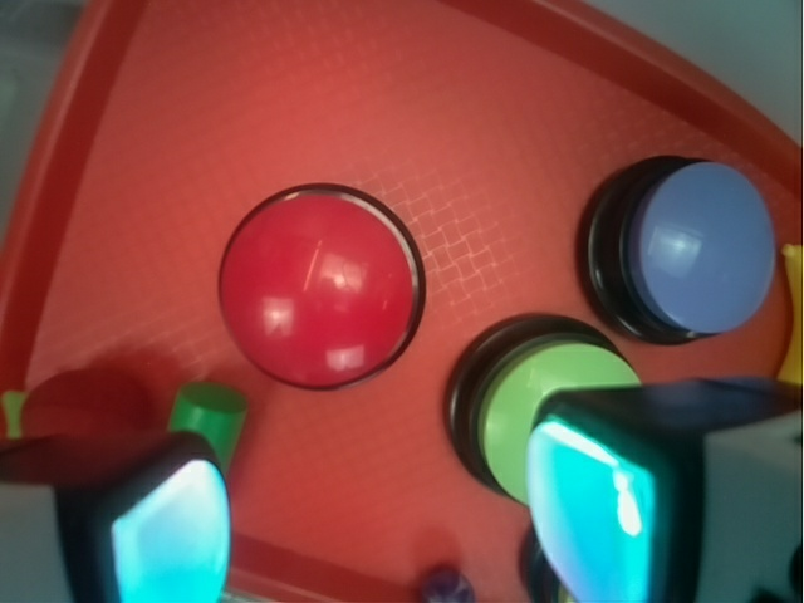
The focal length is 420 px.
open gripper how much for the red button?
7.8 cm
